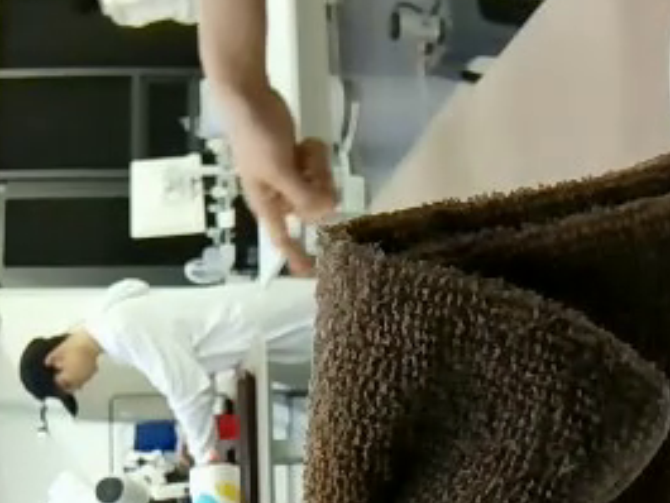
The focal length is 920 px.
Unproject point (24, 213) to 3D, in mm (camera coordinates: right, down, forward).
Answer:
(-1956, -273, 5629)

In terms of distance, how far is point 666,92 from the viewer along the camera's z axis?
0.481 m

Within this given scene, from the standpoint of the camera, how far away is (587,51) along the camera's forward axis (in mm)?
573

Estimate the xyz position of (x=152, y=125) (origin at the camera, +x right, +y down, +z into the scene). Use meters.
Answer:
(-1.149, -0.831, 5.841)

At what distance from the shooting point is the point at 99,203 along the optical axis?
5.729m

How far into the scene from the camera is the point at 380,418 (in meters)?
0.114

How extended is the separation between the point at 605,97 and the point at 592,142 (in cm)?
3.2

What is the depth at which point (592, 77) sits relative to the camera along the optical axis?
1.859ft

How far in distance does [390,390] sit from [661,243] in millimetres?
41

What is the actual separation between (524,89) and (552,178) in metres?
0.084

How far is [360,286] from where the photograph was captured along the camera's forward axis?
113 millimetres

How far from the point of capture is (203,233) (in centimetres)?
531.9

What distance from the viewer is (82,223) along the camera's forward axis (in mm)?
5695

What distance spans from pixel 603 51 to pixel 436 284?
48.7cm

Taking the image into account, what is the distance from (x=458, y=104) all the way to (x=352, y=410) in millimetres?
745

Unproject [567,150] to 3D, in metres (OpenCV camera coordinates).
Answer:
(0.156, -0.070, 0.606)

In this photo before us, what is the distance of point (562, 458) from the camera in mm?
107
